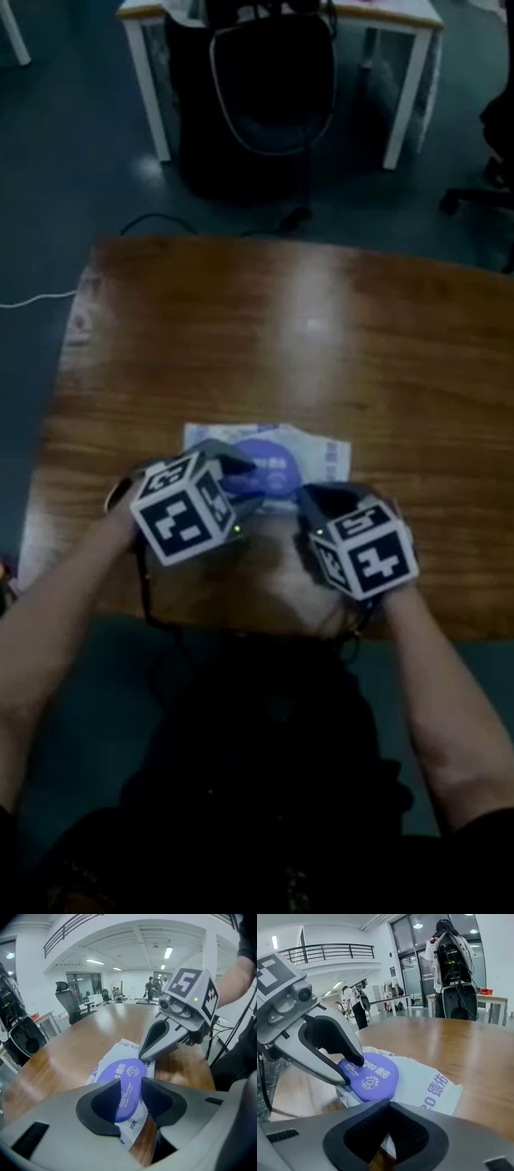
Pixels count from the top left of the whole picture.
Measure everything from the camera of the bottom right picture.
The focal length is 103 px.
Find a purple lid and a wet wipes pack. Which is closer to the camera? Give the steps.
Purple lid: at (373, 1074), depth ≈ 12.9 cm
Wet wipes pack: at (432, 1085), depth ≈ 10.4 cm
Depths: 10.4 < 12.9
Answer: wet wipes pack
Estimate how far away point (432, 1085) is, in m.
0.105
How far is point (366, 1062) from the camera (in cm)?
15.0
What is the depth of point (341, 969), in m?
3.039
